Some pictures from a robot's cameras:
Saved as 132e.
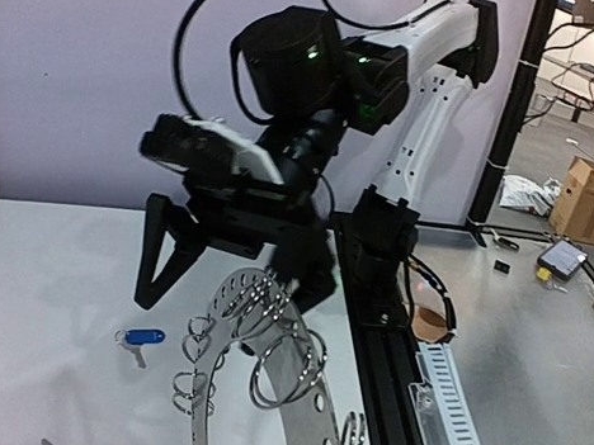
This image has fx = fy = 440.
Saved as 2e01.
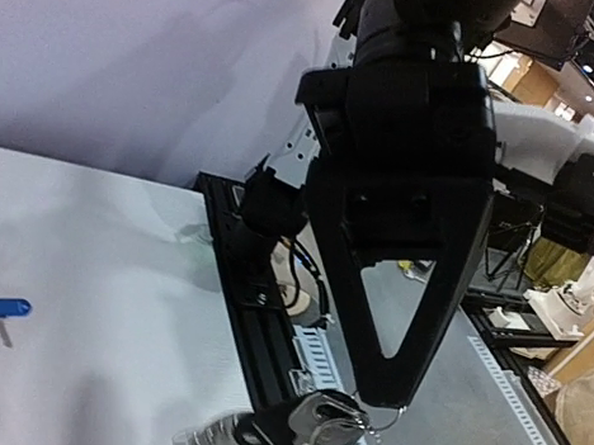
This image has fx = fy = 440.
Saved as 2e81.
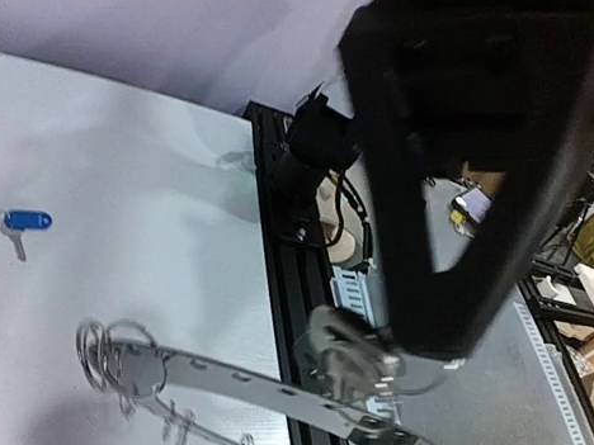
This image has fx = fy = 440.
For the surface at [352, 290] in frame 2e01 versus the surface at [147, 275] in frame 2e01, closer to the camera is the surface at [352, 290] in frame 2e01.
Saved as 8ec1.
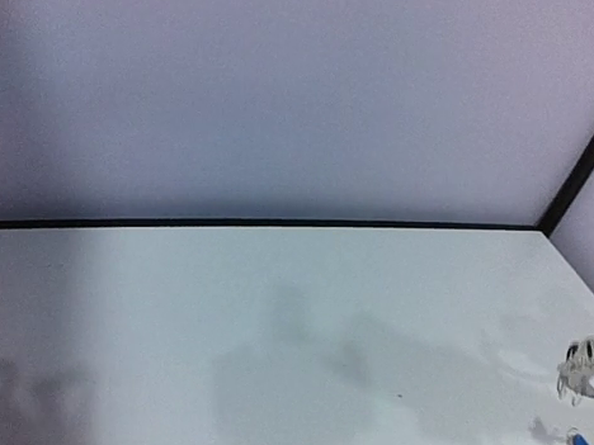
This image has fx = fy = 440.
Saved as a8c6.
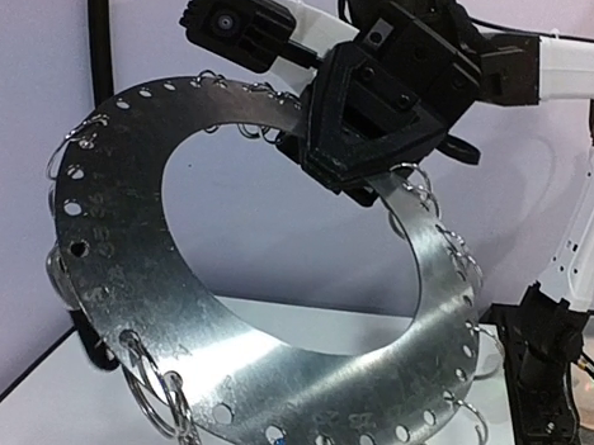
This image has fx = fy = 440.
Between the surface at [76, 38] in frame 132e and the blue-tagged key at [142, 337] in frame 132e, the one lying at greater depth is the surface at [76, 38] in frame 132e.
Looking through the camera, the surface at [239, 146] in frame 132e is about 255mm away.
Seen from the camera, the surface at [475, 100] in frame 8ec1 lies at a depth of 617mm.
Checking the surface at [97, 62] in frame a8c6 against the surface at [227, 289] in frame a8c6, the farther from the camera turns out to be the surface at [227, 289] in frame a8c6.
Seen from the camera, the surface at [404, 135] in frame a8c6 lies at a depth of 171mm.
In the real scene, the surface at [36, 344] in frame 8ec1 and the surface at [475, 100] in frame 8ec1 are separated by 669mm, point to point.
